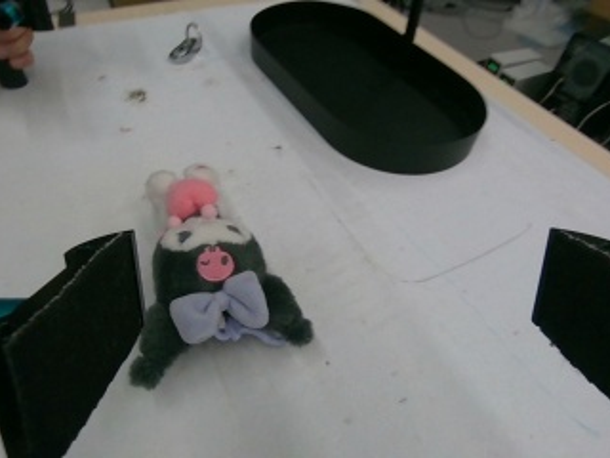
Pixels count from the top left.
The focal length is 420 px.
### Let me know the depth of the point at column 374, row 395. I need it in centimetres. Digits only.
22.9

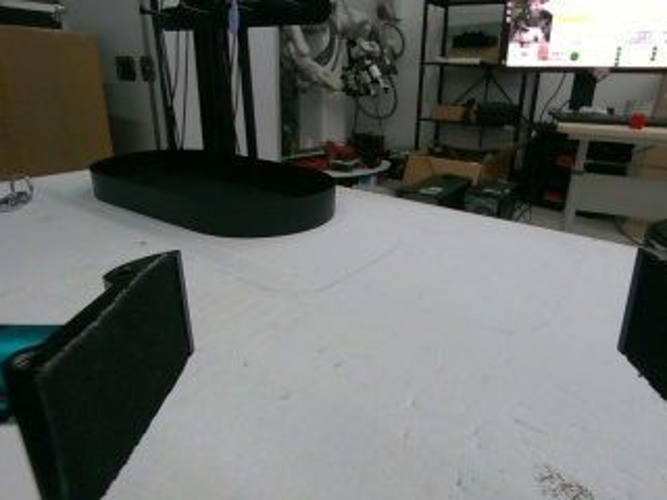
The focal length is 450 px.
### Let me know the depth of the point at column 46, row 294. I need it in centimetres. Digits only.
29.4

